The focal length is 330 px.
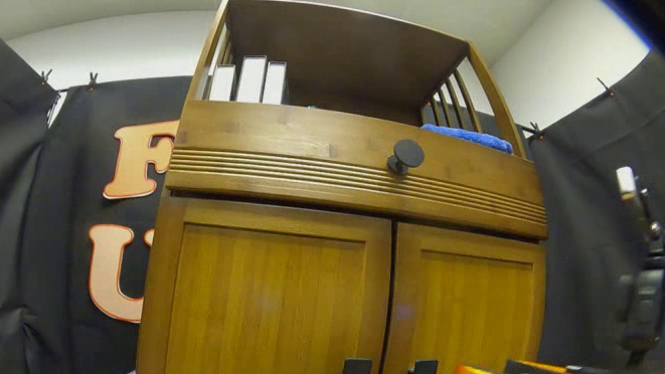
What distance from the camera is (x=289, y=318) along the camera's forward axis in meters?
0.308

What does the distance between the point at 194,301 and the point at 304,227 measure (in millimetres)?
149

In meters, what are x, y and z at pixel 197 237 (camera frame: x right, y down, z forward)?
(-0.142, 0.059, 0.315)

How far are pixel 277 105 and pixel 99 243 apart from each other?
72.4 centimetres

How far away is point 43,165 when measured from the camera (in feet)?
2.399

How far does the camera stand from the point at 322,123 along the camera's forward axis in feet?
1.364

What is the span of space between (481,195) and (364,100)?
592 mm

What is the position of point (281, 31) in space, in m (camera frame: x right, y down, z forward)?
(-0.089, -0.440, 0.709)

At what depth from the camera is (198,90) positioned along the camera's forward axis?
443 mm

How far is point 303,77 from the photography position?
0.859 meters

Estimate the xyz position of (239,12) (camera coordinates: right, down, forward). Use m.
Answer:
(-0.171, -0.485, 0.647)

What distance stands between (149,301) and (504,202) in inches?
18.91

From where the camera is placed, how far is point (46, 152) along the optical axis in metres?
0.756

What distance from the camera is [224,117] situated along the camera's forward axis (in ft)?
1.285

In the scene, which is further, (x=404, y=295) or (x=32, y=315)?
(x=32, y=315)

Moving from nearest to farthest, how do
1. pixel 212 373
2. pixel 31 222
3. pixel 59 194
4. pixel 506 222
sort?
pixel 212 373 → pixel 506 222 → pixel 31 222 → pixel 59 194

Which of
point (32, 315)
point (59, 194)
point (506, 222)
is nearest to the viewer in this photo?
point (506, 222)

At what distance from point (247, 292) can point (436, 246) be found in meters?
0.231

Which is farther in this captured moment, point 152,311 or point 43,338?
point 43,338

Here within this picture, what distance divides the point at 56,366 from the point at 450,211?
1.123m

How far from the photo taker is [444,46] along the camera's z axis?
719mm

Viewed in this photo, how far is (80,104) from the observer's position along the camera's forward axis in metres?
0.896

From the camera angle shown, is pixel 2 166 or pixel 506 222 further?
pixel 2 166
